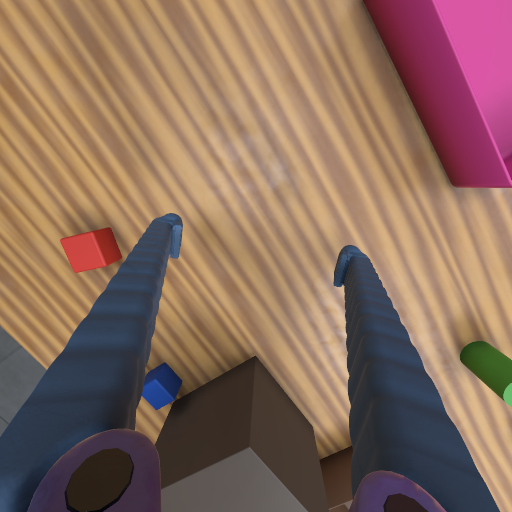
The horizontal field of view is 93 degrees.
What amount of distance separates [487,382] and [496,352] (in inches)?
2.20

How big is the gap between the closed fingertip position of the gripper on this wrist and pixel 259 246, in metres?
0.123

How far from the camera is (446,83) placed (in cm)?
28.5

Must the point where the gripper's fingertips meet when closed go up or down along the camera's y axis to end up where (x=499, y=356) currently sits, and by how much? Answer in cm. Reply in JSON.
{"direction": "down", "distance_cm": 18.2}

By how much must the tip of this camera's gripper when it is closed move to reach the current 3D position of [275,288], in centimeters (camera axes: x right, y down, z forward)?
(3.1, 7.0, 14.3)

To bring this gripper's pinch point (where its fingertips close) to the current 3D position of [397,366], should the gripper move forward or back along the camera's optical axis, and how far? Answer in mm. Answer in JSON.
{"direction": "back", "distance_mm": 213}

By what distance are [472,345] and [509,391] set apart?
0.284 ft

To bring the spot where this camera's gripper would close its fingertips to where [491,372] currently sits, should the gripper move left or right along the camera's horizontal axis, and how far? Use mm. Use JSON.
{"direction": "right", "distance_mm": 387}

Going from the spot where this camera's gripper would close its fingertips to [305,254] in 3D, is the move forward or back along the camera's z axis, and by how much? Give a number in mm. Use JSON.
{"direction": "forward", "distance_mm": 123}

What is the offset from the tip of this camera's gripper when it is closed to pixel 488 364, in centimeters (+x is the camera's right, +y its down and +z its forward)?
(39.1, 19.5, 11.0)

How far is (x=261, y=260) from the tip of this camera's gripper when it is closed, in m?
0.131

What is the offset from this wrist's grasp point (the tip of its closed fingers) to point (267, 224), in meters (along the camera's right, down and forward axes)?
(0.015, -0.044, 0.112)

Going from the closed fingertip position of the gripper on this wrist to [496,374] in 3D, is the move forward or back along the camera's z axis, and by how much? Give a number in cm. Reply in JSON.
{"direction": "forward", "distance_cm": 9.3}

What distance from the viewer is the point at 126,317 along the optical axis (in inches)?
3.55

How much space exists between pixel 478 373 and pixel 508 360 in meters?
0.049

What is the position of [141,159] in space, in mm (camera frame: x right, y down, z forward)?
(-187, -157, 395)

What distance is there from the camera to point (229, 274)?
44.3 cm

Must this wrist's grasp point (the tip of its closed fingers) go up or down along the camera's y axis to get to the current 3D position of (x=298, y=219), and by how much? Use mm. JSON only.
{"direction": "up", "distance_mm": 51}

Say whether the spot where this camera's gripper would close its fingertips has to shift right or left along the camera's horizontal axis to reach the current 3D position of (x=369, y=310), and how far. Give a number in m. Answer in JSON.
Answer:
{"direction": "right", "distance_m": 0.059}

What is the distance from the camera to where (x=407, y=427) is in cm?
6.5
